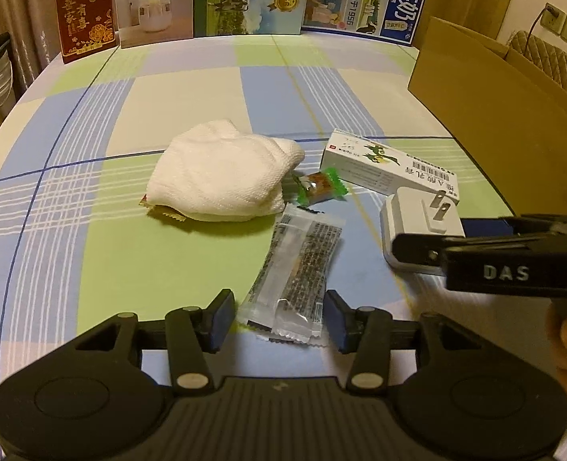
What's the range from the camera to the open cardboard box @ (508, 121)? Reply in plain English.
The image puts the open cardboard box @ (508, 121) at a depth of 23.9 cm.
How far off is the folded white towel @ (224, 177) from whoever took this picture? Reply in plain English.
The distance between the lens and the folded white towel @ (224, 177) is 18.2 cm.
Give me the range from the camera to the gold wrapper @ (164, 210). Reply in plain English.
In this image, the depth of the gold wrapper @ (164, 210) is roughly 19.4 cm.
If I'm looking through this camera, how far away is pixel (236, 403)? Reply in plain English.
Measured from the camera, pixel (236, 403) is 5.4 cm away.
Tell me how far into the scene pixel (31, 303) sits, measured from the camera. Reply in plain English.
In camera coordinates, pixel (31, 303) has a depth of 14.9 cm.
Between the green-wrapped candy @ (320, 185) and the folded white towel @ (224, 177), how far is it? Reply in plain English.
Straight-line distance, the folded white towel @ (224, 177) to the green-wrapped candy @ (320, 185): 8.2 cm.
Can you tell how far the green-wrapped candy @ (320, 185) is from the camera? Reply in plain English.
The camera is separated from the green-wrapped candy @ (320, 185) by 23.0 cm.
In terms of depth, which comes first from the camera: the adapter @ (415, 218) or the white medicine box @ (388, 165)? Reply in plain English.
Comparing the adapter @ (415, 218) with the white medicine box @ (388, 165), the nearer to the camera is the adapter.
